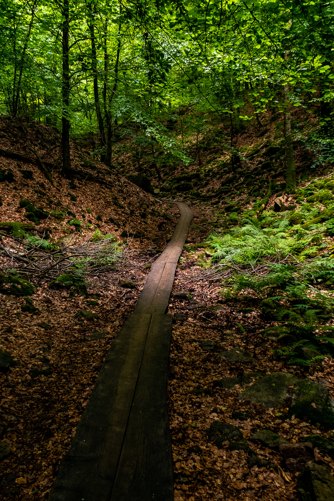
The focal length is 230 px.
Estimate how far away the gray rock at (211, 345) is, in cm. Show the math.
Endpoints: (201, 345), (222, 347)
True size: about 36.2 cm
Size in pixels = sqrt((222 - 201)^2 + (347 - 345)^2) = 21 px
Depth = focal length * true size / size in pixels = 230 * 36.2 / 21 = 396.5 cm
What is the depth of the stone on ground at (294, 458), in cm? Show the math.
Endpoints: (279, 449), (313, 449)
True size: about 29.9 cm
Size in pixels = 313 - 279 = 34 px
Depth = focal length * true size / size in pixels = 230 * 29.9 / 34 = 202.3 cm
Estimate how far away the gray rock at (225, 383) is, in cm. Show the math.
Endpoints: (214, 384), (240, 382)
True size: about 34.9 cm
Size in pixels = sqrt((240 - 214)^2 + (384 - 382)^2) = 26 px
Depth = focal length * true size / size in pixels = 230 * 34.9 / 26 = 308.7 cm
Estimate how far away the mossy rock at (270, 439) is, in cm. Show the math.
Endpoints: (256, 431), (286, 443)
True size: about 31.0 cm
Size in pixels = sqrt((286 - 256)^2 + (443 - 431)^2) = 32 px
Depth = focal length * true size / size in pixels = 230 * 31.0 / 32 = 222.8 cm
